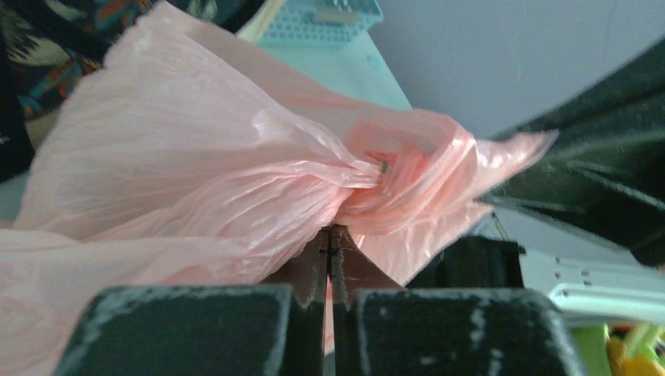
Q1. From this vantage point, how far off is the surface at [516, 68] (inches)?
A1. I'd say 21.5 in.

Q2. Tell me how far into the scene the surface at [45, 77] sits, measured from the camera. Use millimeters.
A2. I'd estimate 214 mm.

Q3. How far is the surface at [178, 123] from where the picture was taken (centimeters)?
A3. About 12.4 cm.

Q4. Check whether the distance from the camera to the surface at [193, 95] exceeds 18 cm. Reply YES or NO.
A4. NO

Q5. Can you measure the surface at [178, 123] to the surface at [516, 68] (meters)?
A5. Approximately 0.578 m.

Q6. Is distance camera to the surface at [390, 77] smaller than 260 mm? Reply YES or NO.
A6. NO

